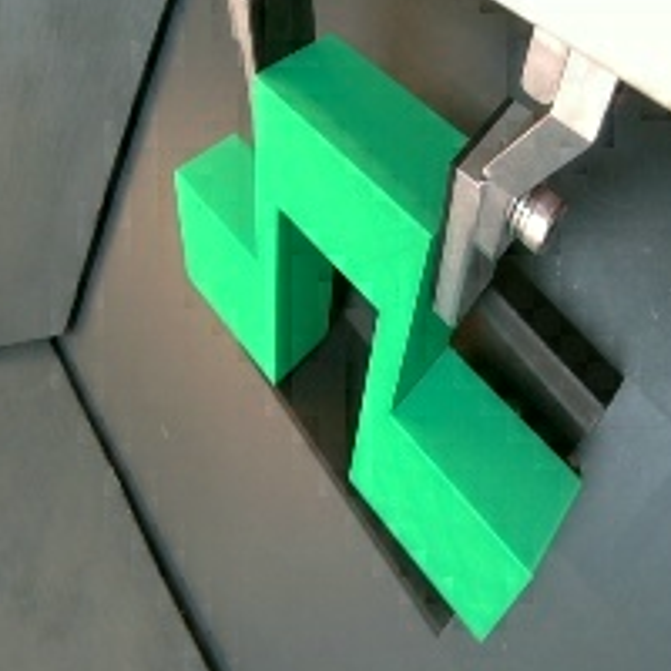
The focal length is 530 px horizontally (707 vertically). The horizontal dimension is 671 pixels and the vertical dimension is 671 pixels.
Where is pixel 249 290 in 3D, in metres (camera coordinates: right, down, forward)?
(-0.032, -0.013, 0.197)

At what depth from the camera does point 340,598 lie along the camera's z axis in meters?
0.252

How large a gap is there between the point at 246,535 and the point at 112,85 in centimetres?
20.8

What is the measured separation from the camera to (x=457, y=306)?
123 mm

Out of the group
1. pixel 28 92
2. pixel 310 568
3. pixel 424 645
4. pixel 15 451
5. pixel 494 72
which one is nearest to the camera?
pixel 494 72

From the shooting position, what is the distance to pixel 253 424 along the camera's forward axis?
10.92 inches

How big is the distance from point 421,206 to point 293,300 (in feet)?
0.268

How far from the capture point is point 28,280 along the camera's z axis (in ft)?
1.132

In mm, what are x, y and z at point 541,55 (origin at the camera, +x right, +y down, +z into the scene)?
(41, -41, 101)

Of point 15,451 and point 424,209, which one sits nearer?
point 424,209

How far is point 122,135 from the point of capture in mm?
313

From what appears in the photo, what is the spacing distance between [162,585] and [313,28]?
26.2 centimetres

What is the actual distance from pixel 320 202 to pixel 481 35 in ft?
0.332

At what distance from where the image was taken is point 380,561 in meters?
0.238

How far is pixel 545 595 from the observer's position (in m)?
0.198

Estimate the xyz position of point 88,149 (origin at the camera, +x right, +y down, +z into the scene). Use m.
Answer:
(-0.150, -0.085, 0.315)

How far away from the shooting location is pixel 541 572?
0.651 ft

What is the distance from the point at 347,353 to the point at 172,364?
13.3 cm

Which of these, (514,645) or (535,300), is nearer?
(535,300)

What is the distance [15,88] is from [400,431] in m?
0.282

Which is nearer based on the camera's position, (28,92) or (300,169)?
(300,169)

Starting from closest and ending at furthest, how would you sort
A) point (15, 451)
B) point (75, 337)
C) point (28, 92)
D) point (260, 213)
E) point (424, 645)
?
point (260, 213) < point (424, 645) < point (28, 92) < point (15, 451) < point (75, 337)

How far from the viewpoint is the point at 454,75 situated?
0.205 m
